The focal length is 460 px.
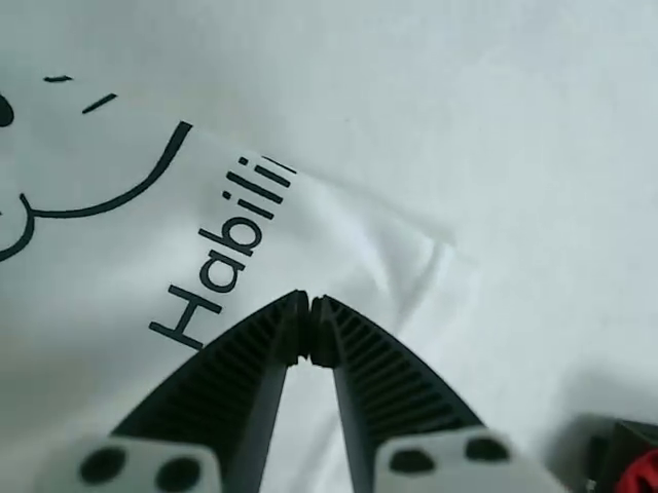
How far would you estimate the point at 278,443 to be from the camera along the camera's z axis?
177mm

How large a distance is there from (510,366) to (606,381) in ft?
0.141

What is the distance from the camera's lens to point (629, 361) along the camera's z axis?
19.2 cm

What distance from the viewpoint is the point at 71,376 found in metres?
0.164

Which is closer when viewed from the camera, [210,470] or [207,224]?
[210,470]

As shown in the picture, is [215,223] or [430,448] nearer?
[430,448]

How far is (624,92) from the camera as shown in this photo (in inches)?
6.98

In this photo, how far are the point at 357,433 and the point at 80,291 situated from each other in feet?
0.396

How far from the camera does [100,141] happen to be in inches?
6.14

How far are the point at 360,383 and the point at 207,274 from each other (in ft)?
0.286

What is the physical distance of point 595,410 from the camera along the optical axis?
193 millimetres

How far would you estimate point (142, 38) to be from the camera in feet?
0.504

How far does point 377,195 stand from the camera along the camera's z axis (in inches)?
6.69

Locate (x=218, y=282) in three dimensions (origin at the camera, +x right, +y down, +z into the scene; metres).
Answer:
(-0.043, 0.013, 0.167)

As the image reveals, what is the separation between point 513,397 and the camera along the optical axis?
18.7 cm

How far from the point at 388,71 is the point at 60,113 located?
0.366 feet

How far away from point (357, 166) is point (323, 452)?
11.0 cm

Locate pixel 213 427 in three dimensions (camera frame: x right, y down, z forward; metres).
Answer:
(-0.023, 0.033, 0.084)

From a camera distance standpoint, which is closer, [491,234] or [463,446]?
[463,446]

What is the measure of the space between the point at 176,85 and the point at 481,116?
0.356 feet

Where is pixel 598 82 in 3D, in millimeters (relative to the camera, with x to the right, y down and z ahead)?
(98, -62, 175)
